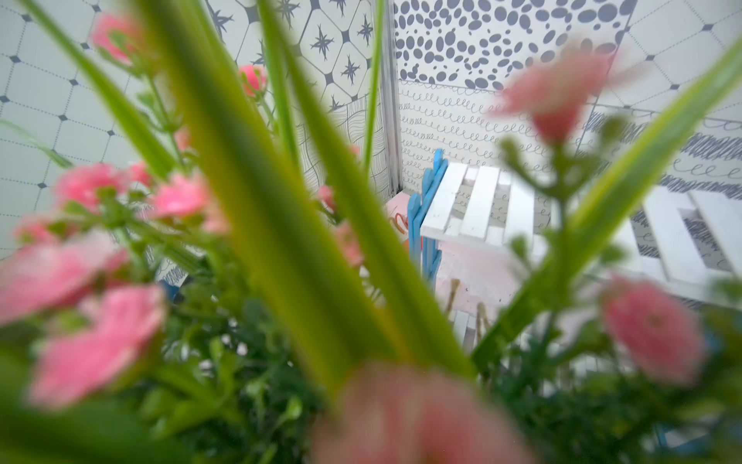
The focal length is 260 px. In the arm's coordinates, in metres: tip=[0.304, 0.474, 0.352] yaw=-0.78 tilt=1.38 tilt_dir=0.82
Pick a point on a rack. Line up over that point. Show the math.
Rack: pixel (478, 205)
Going straight down, the gripper lands at: (381, 426)
Error right in the image ≈ 0.091 m
Error up in the image ≈ 0.146 m
Image right, in the arm's axes = (cos(yaw), sin(yaw)) = (cos(-0.78), sin(-0.78)) = (0.711, -0.703)
Image up, in the arm's axes = (-sin(yaw), cos(yaw)) = (0.703, 0.711)
Move = error right * image right + error up * image up = 0.091 * (0.711, -0.703) + 0.146 * (0.703, 0.711) = (0.167, 0.040) m
New position = tip + move = (0.304, 0.474) + (0.167, 0.040) = (0.471, 0.514) m
Length of the move = sqrt(0.167^2 + 0.040^2) = 0.172 m
Lined up before the move (within 0.02 m)? 0.172 >= 0.02, so no
